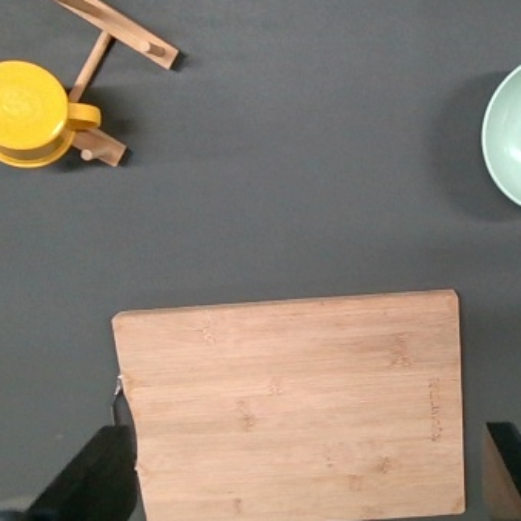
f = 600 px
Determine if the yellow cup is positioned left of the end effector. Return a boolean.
True
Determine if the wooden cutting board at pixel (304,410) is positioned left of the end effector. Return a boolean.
True
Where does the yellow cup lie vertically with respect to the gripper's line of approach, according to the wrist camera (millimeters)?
Up: 127 mm.
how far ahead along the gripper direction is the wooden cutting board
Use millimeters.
411 mm.
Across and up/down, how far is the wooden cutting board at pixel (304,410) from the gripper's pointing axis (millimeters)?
Left: 34 mm, down: 146 mm.
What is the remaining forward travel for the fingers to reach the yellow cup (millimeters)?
285 mm.
